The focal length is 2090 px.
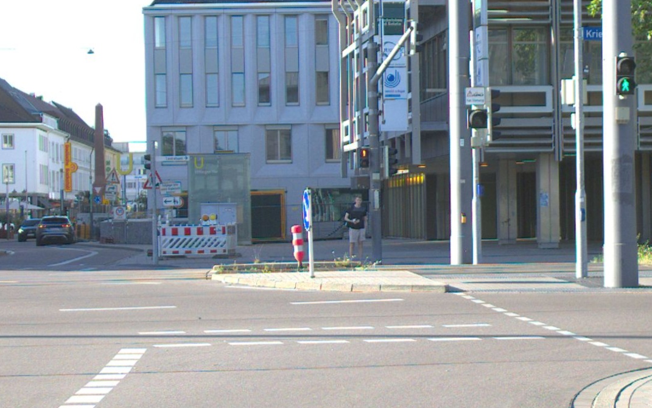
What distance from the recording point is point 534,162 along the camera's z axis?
245 feet

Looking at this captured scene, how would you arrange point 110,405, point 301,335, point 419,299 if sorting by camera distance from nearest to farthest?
1. point 110,405
2. point 301,335
3. point 419,299

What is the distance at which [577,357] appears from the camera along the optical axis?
62.4 ft

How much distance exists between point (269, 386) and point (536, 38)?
57017 millimetres

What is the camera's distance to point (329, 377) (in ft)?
56.2

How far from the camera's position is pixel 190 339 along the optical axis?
21405mm

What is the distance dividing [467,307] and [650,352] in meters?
6.19

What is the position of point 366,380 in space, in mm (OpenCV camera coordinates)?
(324, 1419, 16822)

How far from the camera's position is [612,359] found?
62.0 feet

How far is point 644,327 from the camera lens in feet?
74.4

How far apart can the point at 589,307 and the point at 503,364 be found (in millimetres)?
7653

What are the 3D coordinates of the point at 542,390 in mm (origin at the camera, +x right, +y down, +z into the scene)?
(1665, 1421, 16032)

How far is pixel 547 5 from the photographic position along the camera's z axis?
6658 cm

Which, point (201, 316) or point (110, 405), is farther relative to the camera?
point (201, 316)

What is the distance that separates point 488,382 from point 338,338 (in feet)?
15.7

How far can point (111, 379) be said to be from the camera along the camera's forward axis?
56.3 ft

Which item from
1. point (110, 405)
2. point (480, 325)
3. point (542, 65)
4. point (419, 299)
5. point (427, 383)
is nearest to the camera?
point (110, 405)

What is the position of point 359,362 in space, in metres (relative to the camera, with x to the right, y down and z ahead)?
(0.30, 1.41, 18.75)

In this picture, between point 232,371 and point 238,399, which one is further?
point 232,371

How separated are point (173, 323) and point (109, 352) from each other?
14.1 feet

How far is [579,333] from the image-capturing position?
72.0ft

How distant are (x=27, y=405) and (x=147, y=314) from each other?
10.1m

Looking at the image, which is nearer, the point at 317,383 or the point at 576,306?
the point at 317,383
